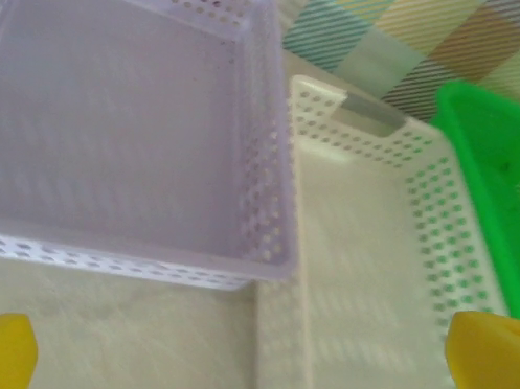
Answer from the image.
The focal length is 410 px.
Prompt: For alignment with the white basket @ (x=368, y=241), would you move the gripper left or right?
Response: Right.

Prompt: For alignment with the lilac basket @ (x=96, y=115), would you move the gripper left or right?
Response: Left.

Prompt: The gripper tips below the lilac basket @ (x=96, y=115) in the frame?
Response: Yes.

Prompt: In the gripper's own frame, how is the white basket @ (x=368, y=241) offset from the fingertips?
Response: Right by 0.139 m / down by 0.175 m / forward by 0.291 m.

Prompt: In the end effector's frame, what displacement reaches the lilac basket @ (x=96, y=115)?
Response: Left by 0.124 m / down by 0.036 m / forward by 0.284 m.

